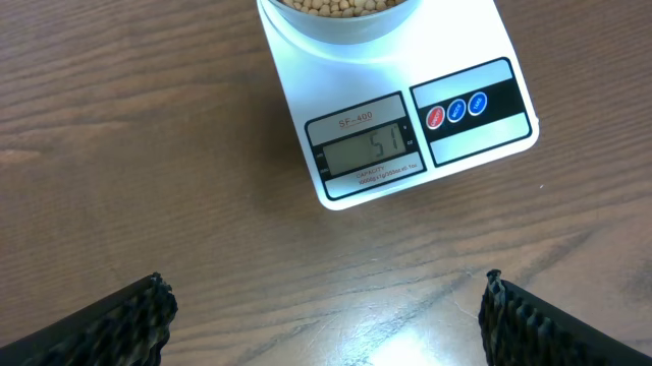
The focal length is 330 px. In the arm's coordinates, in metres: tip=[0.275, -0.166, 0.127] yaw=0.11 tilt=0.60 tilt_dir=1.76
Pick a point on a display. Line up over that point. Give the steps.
Display: pixel (368, 147)
Spot straight below the gripper: (337, 260)
Error right in the image ≈ 0.020 m
Error up in the image ≈ 0.074 m
Image right, in the arm's axes = (cos(yaw), sin(yaw)) = (cos(0.11), sin(0.11)) = (0.994, 0.110)
Image up, in the arm's axes = (-sin(yaw), cos(yaw)) = (-0.110, 0.994)
Move = error right · image right + error up · image up = 0.020 · (0.994, 0.110) + 0.074 · (-0.110, 0.994) = (0.012, 0.076) m
Target = tip + move = (0.275, -0.166) + (0.012, 0.076) = (0.287, -0.090) m
Length of the move = √(0.012² + 0.076²) = 0.077 m
Lined up before moving (within 0.02 m)? 0.077 ≥ 0.02, so no
